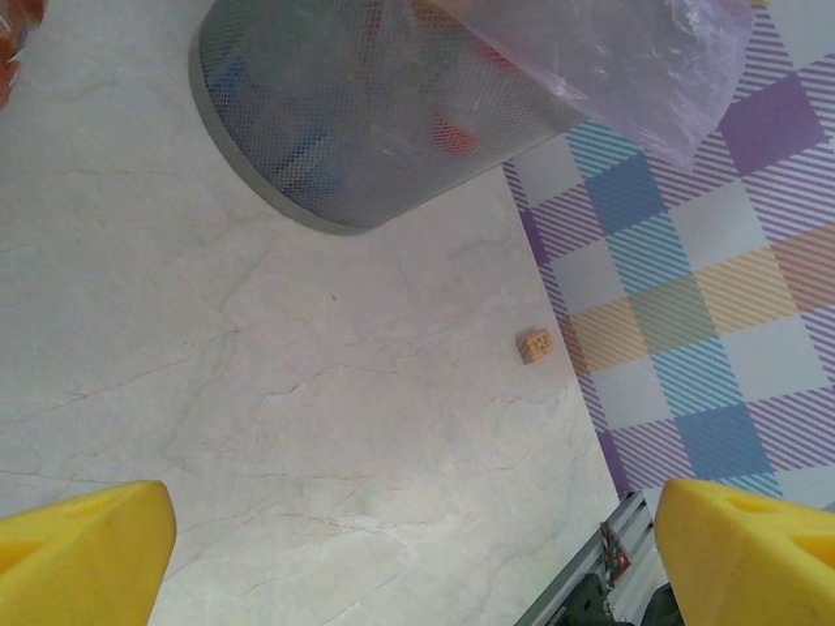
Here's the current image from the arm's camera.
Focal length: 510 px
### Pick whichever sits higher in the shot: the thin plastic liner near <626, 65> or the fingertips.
the thin plastic liner near <626, 65>

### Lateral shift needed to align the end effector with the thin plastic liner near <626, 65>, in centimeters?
right: 10.0

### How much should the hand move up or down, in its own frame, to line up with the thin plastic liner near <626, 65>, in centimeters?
up: 7.3

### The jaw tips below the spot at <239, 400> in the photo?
yes

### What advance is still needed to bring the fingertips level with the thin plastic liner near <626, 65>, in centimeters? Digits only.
19.3

